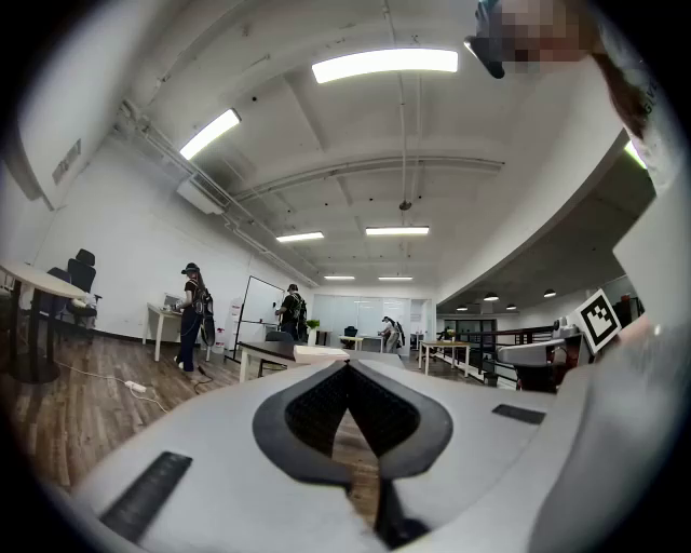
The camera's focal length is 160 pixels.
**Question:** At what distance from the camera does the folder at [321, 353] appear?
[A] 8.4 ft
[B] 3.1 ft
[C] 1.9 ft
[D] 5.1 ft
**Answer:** [B]

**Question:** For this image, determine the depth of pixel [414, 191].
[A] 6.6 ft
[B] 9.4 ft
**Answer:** [B]

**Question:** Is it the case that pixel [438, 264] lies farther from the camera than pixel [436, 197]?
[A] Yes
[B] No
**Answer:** [A]

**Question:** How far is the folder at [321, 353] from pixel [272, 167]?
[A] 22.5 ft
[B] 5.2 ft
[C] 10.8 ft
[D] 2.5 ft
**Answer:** [C]

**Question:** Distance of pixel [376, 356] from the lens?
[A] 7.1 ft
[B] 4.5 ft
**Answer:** [B]

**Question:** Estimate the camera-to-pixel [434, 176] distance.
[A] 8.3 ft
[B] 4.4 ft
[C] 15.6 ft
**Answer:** [A]

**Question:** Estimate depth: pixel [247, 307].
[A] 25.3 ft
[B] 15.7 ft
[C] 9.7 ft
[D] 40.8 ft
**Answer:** [C]

